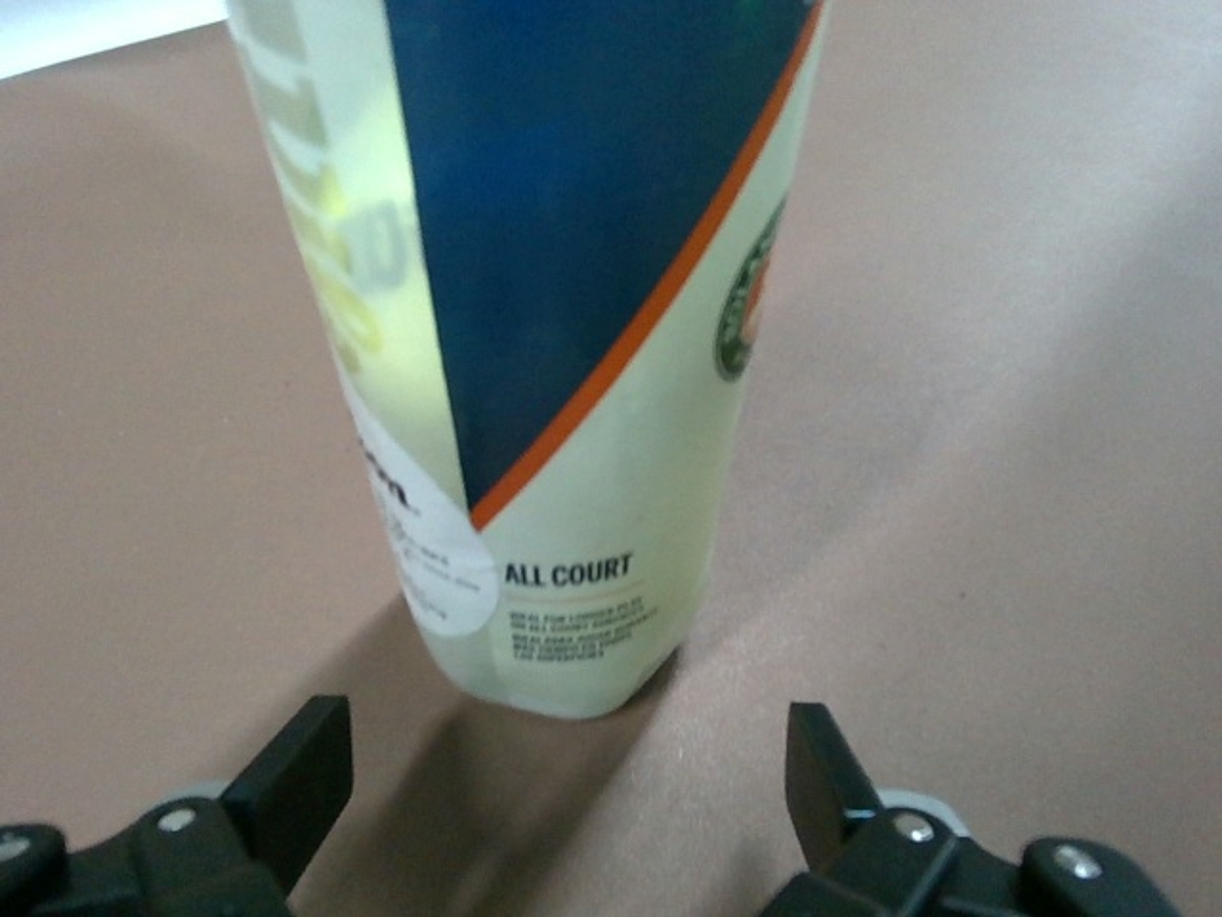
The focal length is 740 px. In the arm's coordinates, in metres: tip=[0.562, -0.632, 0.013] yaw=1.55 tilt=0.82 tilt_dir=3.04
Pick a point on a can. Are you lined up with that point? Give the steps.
Can: at (552, 342)
Where the gripper would land if lowered straight down: (569, 768)
Error right in the image ≈ -0.004 m
Error up in the image ≈ 0.011 m
Image right, in the arm's axes = (cos(yaw), sin(yaw)) = (cos(1.55), sin(1.55)) = (0.021, 1.000)
Image up, in the arm's axes = (-sin(yaw), cos(yaw)) = (-1.000, 0.021)
Move = error right × image right + error up × image up = -0.004 × (0.021, 1.000) + 0.011 × (-1.000, 0.021) = (-0.011, -0.004) m
Goal = tip + move = (0.562, -0.632) + (-0.011, -0.004) = (0.551, -0.636) m
Length of the move = √((-0.011)² + (-0.004)²) = 0.012 m
Lined up (within 0.02 m)? 0.012 < 0.02, so yes
